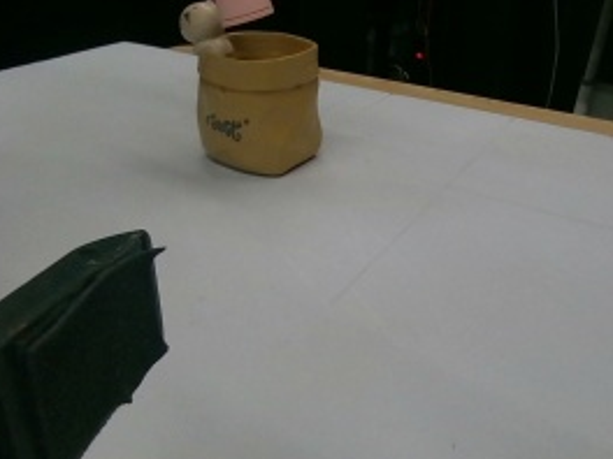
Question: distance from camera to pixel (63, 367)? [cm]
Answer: 6.5 cm

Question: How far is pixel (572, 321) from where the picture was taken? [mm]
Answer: 208 mm

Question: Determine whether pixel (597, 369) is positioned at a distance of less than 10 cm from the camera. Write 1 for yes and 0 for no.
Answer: 0

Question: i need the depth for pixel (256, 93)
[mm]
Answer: 308 mm

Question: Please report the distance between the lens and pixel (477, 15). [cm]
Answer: 165.2 cm

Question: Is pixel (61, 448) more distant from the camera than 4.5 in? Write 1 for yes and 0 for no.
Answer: 0

